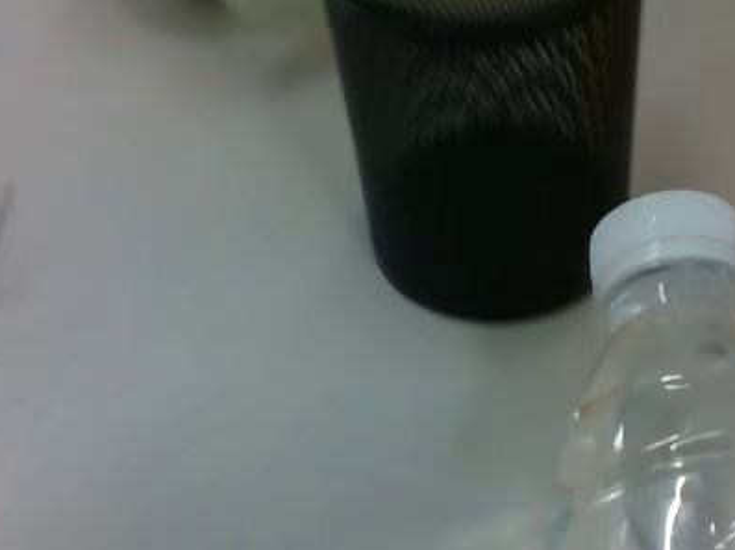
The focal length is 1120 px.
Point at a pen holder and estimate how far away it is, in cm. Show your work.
Location: (482, 115)
Edge pixels: (348, 115), (634, 115)
Apparent span = 634 − 348 = 286 px
Physical span ≈ 7.4 cm
Depth = focal length × physical span / apparent span = 1120 × 7.4 / 286 = 29.0 cm
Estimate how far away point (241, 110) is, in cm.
38.9
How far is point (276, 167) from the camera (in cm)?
37.0
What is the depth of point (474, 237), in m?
0.30
